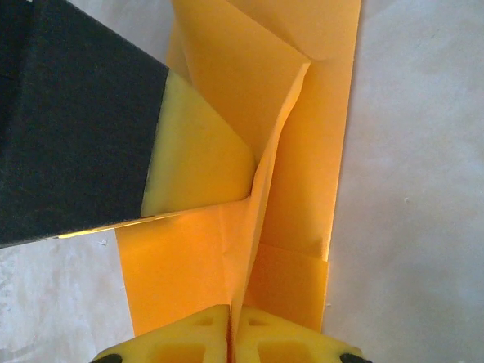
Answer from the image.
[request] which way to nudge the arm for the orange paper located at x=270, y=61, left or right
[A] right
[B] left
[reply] A
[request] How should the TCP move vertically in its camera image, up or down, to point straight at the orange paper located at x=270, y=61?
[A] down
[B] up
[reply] B
